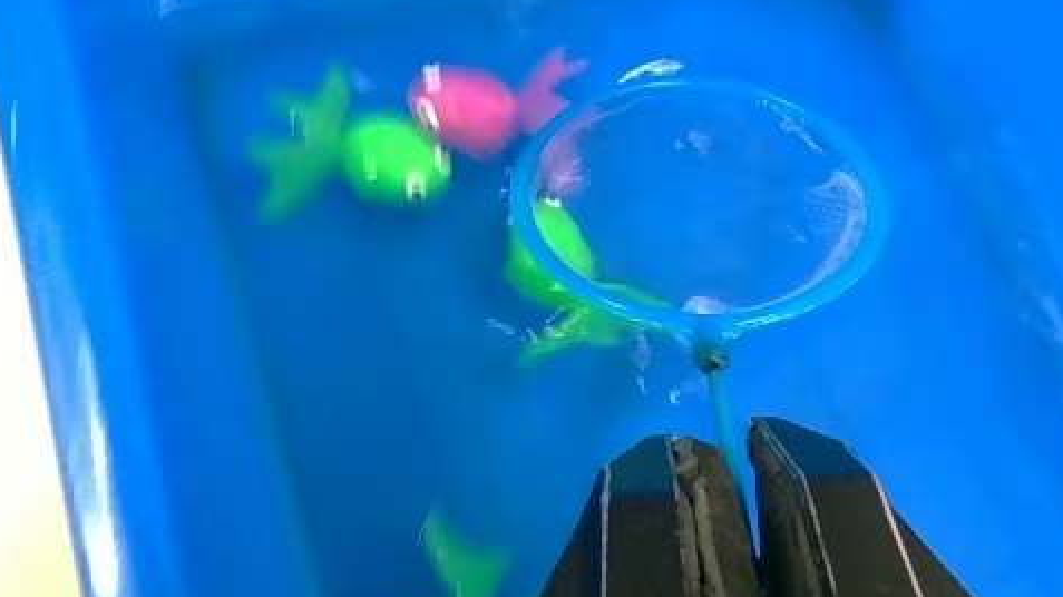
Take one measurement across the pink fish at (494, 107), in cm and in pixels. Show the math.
Real size ≈ 3.3 cm
Edges: (417, 118), (563, 98)
Size in the image = √((563 − 417)² + (118 − 98)²) = 147 px
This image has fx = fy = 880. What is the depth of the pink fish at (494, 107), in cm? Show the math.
Distance = focal length × real size ÷ size in the image = 880 × 3.3 ÷ 147 = 19.8 cm
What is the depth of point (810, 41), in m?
0.21
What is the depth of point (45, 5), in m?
0.12
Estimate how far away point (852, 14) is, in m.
0.22
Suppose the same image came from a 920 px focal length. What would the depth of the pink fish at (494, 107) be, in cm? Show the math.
Distance = focal length × real size ÷ size in the image = 920 × 3.3 ÷ 147 = 20.7 cm
